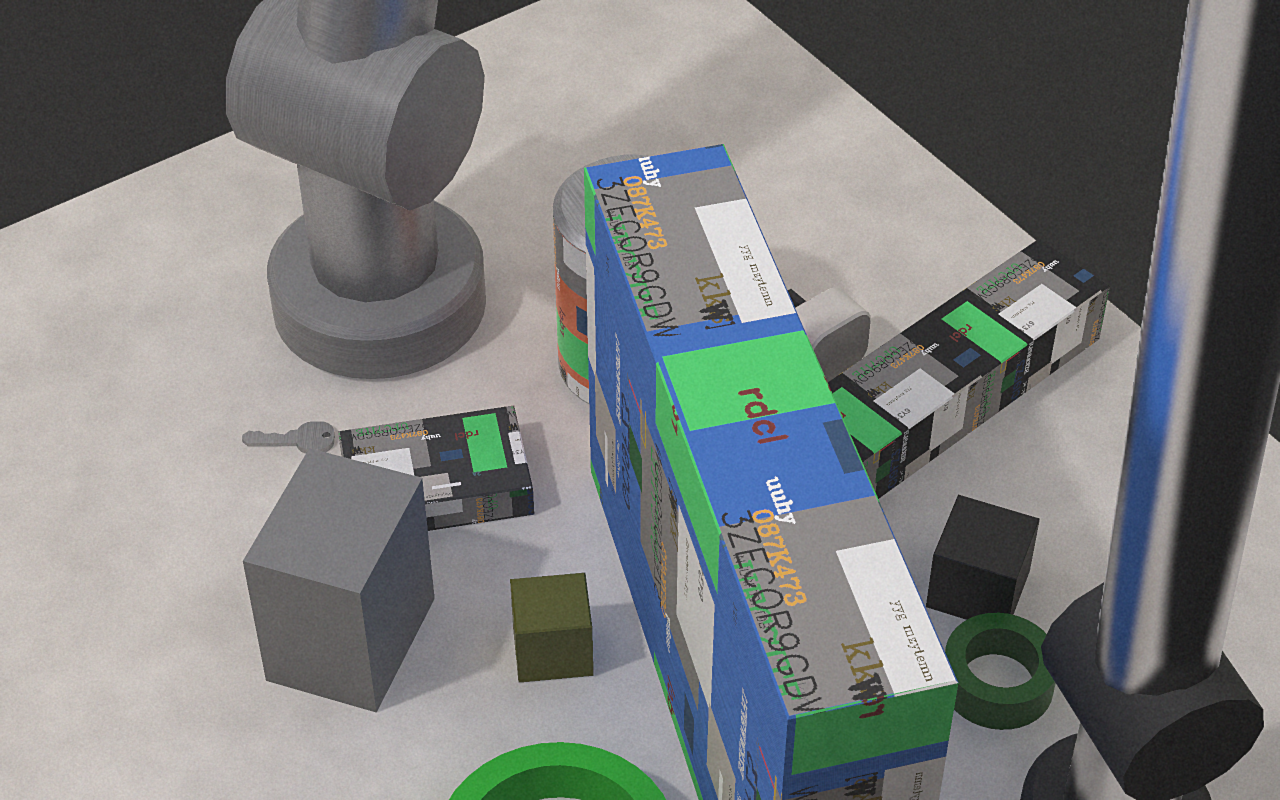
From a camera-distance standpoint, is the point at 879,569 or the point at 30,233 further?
the point at 30,233

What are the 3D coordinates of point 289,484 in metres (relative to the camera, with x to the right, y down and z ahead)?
(-0.150, 0.036, 1.008)

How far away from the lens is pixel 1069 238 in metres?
2.53

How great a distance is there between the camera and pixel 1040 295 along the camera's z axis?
1151 millimetres

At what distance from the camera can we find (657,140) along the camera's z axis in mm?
1290

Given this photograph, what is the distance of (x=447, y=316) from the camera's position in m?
1.15

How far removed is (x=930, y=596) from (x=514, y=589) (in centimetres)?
18.9

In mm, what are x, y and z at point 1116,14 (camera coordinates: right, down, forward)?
(567, -458, 2795)

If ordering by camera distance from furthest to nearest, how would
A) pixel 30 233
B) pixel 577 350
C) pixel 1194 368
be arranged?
pixel 30 233
pixel 577 350
pixel 1194 368

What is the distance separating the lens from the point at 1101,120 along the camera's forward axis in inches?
104.79

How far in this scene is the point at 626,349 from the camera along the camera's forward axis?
37.94 inches

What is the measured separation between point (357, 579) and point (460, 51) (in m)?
0.26

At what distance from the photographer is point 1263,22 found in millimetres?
630

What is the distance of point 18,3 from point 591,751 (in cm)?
205.8

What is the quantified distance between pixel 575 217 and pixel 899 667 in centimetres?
35.1

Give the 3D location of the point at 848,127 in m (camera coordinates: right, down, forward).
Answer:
(0.115, -0.150, 1.297)

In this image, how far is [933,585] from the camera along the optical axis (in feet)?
3.46

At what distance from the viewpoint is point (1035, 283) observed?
1.16 meters

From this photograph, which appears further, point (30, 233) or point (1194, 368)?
point (30, 233)

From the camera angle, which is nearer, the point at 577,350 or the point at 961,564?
the point at 961,564

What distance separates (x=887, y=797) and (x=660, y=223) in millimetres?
257

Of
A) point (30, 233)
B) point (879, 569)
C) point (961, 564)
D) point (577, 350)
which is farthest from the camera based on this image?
point (30, 233)

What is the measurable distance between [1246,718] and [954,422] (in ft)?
0.92
